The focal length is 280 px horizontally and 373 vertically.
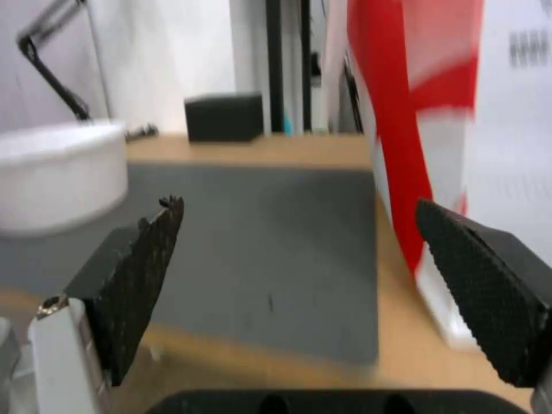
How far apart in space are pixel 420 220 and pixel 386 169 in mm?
159

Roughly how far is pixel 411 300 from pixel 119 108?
1135mm

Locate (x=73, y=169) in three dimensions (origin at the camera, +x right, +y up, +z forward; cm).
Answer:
(-28.7, 4.1, 39.5)

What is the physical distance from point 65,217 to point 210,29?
0.633 m

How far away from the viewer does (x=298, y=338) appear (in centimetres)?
23.2

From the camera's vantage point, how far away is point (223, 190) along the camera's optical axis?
51.4cm

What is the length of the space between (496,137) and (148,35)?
1.030m

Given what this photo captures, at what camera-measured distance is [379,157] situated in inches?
11.30

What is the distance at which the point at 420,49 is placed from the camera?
0.683 feet

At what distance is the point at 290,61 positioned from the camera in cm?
134.8

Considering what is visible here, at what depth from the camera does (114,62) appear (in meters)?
1.011

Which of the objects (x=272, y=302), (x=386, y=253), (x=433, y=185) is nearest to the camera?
(x=433, y=185)

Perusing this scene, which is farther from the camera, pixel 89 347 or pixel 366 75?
pixel 366 75

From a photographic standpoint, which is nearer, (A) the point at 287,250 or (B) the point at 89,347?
(B) the point at 89,347

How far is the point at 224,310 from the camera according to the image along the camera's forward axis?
0.869 ft

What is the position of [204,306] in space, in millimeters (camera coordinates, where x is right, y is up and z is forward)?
(-69, -72, 272)

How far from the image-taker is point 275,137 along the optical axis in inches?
32.95

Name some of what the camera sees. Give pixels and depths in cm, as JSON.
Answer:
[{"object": "bowl", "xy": [57, 173], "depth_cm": 38.5}, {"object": "bag", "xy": [437, 115], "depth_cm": 20.3}]
